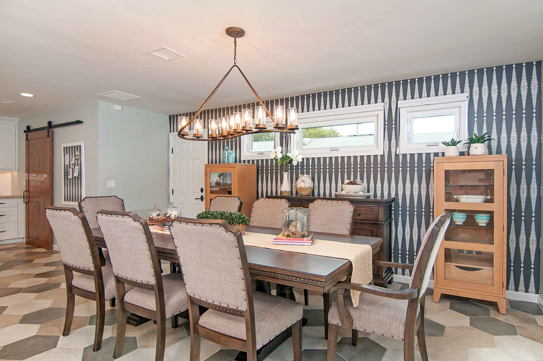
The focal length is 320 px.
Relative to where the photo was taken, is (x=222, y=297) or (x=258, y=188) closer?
(x=222, y=297)

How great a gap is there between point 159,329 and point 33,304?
205cm

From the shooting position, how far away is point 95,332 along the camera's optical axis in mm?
2266

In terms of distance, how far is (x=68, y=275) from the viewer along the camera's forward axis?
96.0 inches

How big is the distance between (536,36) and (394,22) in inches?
50.5

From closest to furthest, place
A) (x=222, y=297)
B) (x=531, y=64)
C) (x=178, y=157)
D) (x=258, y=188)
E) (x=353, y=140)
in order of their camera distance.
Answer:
(x=222, y=297), (x=531, y=64), (x=353, y=140), (x=258, y=188), (x=178, y=157)

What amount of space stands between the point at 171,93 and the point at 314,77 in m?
1.97

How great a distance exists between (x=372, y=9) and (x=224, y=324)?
2216mm

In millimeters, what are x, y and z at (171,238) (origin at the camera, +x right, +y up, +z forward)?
(-773, -447, 2461)

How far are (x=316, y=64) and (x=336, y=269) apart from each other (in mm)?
2313

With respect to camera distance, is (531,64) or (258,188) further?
(258,188)

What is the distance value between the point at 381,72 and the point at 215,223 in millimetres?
2832

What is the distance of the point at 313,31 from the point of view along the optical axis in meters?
2.52

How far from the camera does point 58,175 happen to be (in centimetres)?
543

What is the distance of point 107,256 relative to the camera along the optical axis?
313 centimetres

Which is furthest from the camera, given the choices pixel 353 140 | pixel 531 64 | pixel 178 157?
pixel 178 157

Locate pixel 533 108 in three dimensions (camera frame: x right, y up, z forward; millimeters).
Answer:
(2630, 727, 3197)

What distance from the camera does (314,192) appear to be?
441 cm

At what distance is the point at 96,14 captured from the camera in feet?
7.41

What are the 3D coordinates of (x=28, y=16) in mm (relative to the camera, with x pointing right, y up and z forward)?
(-1739, 1174, 2281)

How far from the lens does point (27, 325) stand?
2.68 m

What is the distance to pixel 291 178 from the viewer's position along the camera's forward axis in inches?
182

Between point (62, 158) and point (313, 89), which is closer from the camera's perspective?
point (313, 89)
